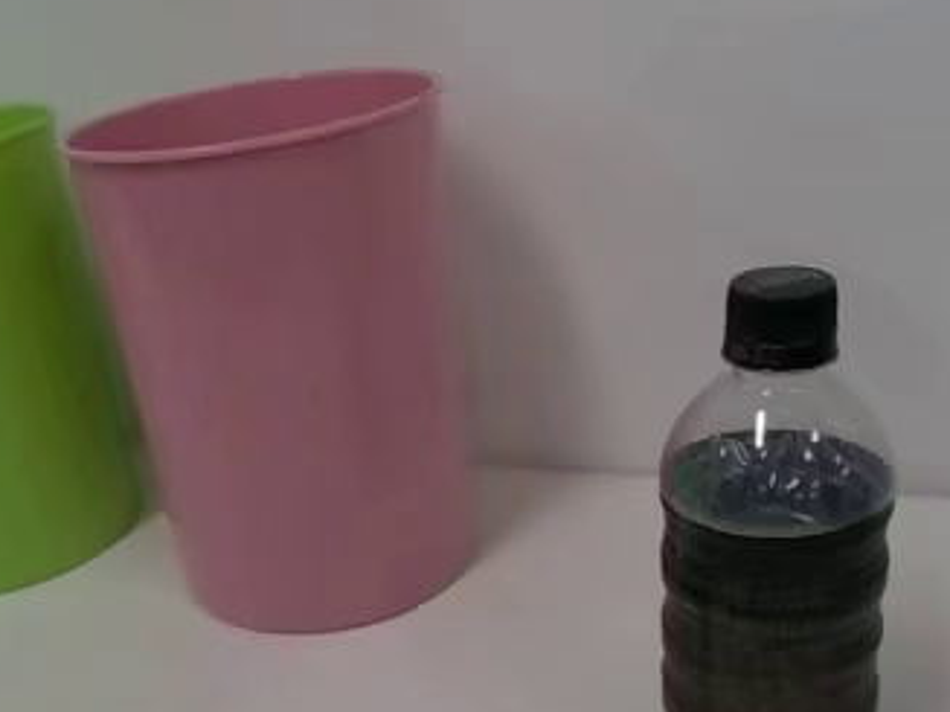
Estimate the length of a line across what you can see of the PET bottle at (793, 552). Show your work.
Real size ≈ 6.6 cm
Endpoints: (660, 552), (887, 552)
Size in pixels = 887 − 660 = 227 px
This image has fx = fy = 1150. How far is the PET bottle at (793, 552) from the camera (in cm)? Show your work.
Distance from the camera = focal length × real size ÷ size in pixels = 1150 × 6.6 ÷ 227 = 33.4 cm
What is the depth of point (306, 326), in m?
0.46
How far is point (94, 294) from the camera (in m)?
0.59
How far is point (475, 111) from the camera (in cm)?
55.7
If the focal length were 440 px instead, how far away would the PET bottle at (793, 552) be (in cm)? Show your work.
Distance from the camera = focal length × real size ÷ size in pixels = 440 × 6.6 ÷ 227 = 12.8 cm
